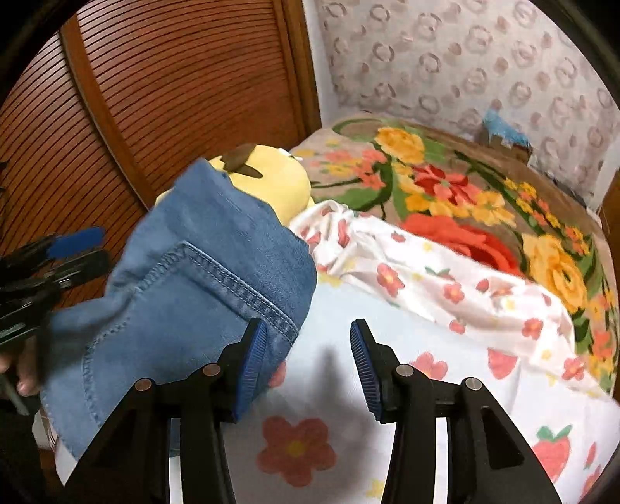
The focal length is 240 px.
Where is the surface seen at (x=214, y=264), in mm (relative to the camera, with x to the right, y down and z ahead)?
(-57, -2, 145)

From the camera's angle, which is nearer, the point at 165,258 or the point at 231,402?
the point at 231,402

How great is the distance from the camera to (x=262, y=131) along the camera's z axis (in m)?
0.759

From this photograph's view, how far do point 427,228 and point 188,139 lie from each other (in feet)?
2.202

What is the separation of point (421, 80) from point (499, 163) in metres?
0.850

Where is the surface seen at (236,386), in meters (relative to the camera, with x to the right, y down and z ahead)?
(-0.024, 0.040, 0.075)

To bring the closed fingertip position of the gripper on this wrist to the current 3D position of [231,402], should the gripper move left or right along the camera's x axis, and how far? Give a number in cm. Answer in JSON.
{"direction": "left", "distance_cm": 2.5}

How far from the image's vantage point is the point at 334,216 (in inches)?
18.58

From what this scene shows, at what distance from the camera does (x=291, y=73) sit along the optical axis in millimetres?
701

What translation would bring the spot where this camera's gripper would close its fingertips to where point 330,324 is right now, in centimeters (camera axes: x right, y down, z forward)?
(1.5, 0.3, 4.0)

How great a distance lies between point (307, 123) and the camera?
0.929 meters

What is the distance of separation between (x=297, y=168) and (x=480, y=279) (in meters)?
0.441

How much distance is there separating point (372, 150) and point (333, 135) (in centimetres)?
17.4

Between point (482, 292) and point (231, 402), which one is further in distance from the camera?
point (482, 292)

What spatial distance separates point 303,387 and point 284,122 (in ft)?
3.058

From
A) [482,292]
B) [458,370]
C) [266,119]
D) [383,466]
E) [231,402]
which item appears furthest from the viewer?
[266,119]

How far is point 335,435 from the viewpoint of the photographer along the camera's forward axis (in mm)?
126

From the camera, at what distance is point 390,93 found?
124.4cm

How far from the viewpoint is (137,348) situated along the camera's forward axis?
12.0 cm

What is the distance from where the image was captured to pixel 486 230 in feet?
1.677

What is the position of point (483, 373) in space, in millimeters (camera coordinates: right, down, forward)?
(127, 76, 130)

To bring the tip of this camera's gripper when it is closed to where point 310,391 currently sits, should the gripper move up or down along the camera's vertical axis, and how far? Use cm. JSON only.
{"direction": "down", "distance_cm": 4.3}

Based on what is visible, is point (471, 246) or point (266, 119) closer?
point (471, 246)

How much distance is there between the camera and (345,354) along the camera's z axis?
15.6 centimetres

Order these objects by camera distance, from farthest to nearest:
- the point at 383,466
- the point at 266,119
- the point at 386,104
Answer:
the point at 386,104 → the point at 266,119 → the point at 383,466

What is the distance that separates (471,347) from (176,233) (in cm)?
22.7

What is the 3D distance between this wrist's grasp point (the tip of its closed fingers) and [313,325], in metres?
0.041
